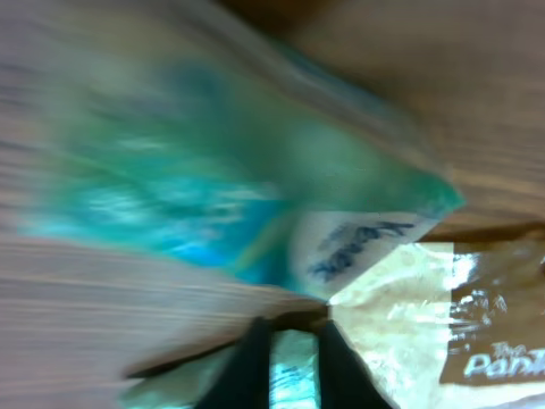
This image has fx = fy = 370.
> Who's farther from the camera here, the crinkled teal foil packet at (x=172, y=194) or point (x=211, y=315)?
point (x=211, y=315)
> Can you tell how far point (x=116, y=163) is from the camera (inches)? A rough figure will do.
approximately 4 inches
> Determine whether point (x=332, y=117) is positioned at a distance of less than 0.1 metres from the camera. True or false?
true
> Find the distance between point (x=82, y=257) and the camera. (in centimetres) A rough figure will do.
approximately 12 centimetres
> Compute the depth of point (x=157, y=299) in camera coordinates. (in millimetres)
approximately 144 millimetres
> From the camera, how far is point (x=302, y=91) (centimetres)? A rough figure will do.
approximately 8 centimetres
